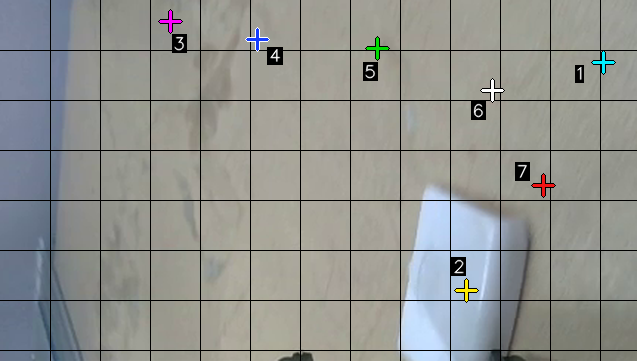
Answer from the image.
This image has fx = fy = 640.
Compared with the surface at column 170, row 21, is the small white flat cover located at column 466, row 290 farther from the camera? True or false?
False
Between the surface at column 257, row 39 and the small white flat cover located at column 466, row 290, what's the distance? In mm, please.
146 millimetres
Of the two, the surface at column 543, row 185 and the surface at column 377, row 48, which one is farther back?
The surface at column 377, row 48
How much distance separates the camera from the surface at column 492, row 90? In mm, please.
152 millimetres
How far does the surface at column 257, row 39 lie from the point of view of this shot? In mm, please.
260 millimetres
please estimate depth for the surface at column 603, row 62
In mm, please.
126 millimetres
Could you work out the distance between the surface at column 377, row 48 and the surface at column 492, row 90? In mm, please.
50 millimetres
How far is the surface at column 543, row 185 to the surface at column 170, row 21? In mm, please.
252 millimetres
